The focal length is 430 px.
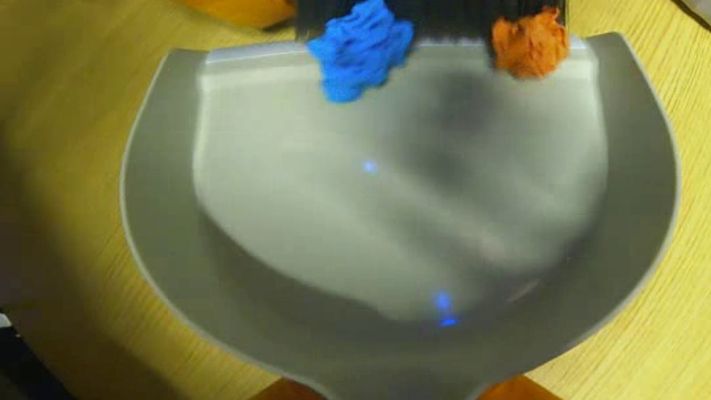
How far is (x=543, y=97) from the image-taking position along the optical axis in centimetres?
16.5

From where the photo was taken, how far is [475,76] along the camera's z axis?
0.562 ft

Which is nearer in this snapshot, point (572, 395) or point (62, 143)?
point (572, 395)

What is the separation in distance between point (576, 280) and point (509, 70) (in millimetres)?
105

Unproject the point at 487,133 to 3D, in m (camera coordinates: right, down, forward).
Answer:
(0.055, -0.032, 0.168)

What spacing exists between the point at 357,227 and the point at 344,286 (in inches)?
1.09

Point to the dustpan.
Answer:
(399, 215)

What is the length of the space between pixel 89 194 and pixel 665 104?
0.324 m

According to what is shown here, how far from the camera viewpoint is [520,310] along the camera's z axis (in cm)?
14.4

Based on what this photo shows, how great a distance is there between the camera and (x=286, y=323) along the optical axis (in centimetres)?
15.3

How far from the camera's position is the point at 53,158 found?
0.722 ft

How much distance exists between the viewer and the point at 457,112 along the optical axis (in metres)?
0.171

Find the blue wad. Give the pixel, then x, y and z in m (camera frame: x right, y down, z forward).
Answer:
(358, 45), at (0.000, -0.072, 0.163)

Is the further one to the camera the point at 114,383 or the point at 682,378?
the point at 114,383

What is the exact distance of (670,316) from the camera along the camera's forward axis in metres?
0.152

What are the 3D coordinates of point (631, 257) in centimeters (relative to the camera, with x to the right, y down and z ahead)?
(9.3, 2.4, 12.0)

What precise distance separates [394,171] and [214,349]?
5.07 inches

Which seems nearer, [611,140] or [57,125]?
[611,140]

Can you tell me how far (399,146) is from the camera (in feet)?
0.571
